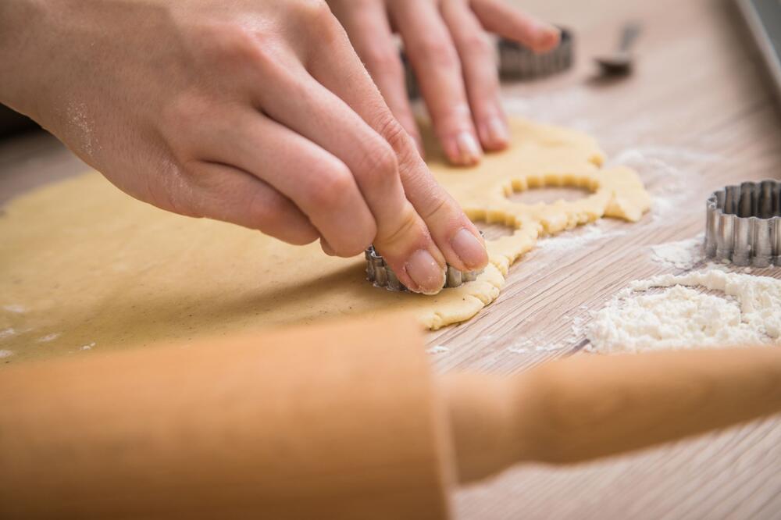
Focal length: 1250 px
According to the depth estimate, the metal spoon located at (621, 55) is 1.053m from the camera.
